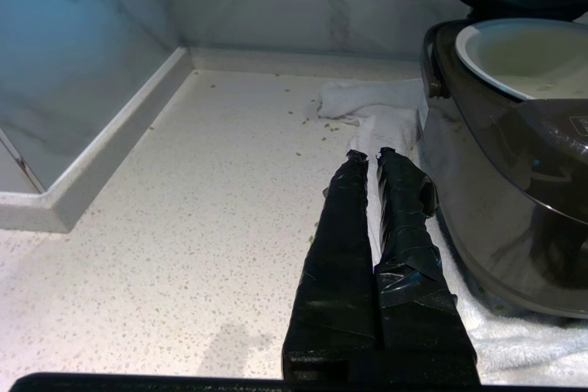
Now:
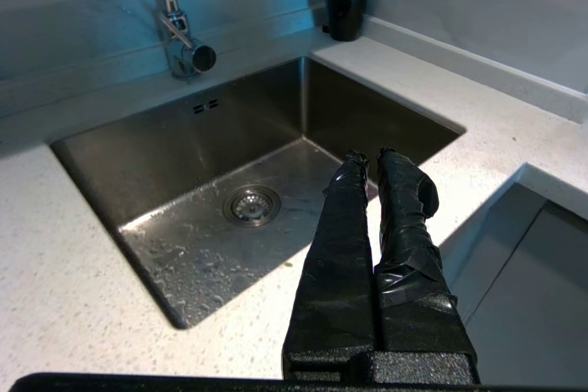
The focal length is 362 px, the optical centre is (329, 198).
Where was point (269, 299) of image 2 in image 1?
out of view
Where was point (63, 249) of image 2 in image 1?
out of view
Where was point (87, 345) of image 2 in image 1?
out of view
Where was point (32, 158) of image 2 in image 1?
out of view
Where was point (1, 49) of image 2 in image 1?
out of view
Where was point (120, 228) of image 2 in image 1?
out of view
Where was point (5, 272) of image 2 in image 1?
out of view
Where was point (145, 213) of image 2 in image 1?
out of view
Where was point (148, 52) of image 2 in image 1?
out of view
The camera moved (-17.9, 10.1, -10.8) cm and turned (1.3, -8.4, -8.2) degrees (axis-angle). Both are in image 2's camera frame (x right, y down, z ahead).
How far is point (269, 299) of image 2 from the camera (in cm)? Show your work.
Same point in image 1: out of view, so can't triangulate
Estimated depth ≈ 33.4 cm
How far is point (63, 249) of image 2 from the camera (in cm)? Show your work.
Same point in image 1: out of view, so can't triangulate
Estimated depth ≈ 36.7 cm
